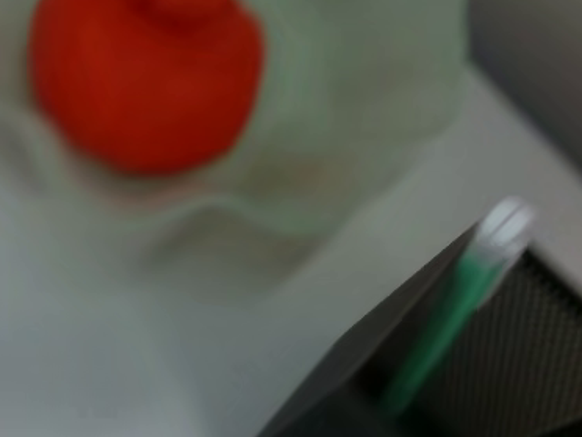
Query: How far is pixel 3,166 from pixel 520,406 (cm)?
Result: 20.6 cm.
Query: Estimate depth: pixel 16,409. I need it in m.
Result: 0.316 m.
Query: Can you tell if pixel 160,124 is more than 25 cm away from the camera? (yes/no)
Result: Yes.
